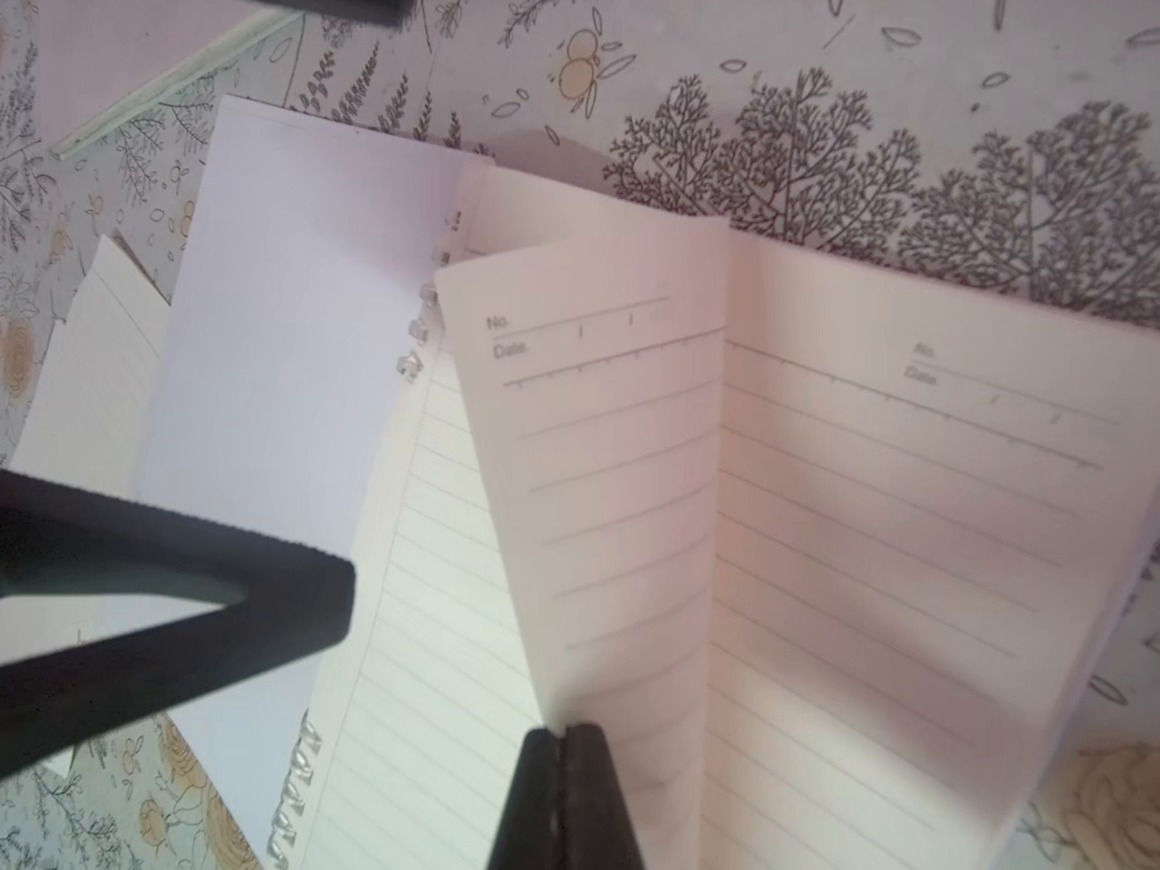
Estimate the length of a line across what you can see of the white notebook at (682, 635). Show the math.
Physical span ≈ 17.1 cm
Edges: (356, 543), (1056, 741)
Span in the image = sqrt((1056 - 356)^2 + (741 - 543)^2) = 727 px
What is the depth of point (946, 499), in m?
0.114
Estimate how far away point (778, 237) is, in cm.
13.2
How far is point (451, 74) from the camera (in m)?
0.180
